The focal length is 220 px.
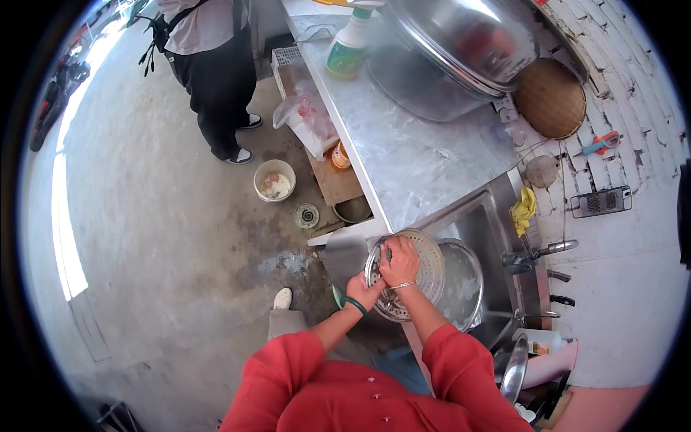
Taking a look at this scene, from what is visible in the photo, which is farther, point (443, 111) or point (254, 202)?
point (254, 202)

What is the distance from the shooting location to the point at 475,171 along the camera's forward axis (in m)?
0.49

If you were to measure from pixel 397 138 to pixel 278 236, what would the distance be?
968 millimetres

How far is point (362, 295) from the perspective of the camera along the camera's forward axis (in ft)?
1.47

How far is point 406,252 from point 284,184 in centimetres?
97.6

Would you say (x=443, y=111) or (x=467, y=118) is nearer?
(x=443, y=111)

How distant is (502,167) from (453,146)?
22.8 centimetres

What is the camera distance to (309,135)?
72.5 centimetres

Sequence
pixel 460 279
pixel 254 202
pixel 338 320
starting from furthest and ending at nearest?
pixel 254 202
pixel 460 279
pixel 338 320

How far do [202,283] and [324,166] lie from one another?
2.958 ft

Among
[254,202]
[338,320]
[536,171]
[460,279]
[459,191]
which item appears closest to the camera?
[338,320]

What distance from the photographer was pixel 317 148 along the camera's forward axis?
0.73 metres

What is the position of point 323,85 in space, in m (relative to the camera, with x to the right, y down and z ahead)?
(-0.072, -0.259, 0.384)

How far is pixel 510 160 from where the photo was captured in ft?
1.93

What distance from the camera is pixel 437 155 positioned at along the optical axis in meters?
0.45

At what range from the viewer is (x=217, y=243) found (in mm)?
1025

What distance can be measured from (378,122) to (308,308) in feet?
3.64

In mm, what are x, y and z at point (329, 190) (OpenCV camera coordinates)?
(-122, -101, 903)

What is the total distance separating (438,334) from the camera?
35.6 cm

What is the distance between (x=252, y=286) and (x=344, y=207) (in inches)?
26.95

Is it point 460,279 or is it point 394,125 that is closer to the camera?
point 394,125

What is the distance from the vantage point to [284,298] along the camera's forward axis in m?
1.09

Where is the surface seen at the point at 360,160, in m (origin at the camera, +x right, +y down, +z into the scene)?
(0.001, -0.095, 0.377)
